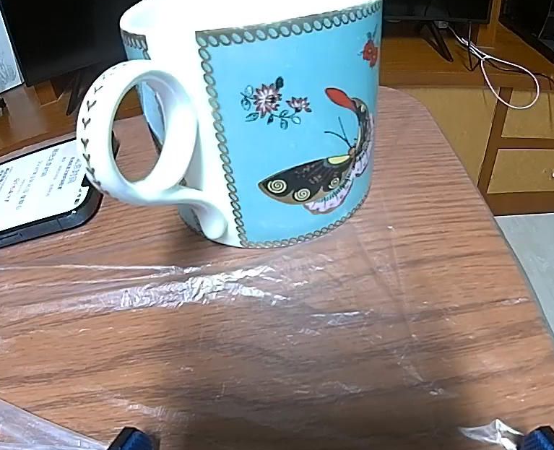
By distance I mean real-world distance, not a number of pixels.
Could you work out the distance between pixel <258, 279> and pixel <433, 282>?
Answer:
That's roughly 5.8 cm.
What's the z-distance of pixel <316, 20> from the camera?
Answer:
That's 10.9 cm.
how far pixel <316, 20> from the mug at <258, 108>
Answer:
2.9 cm or so.
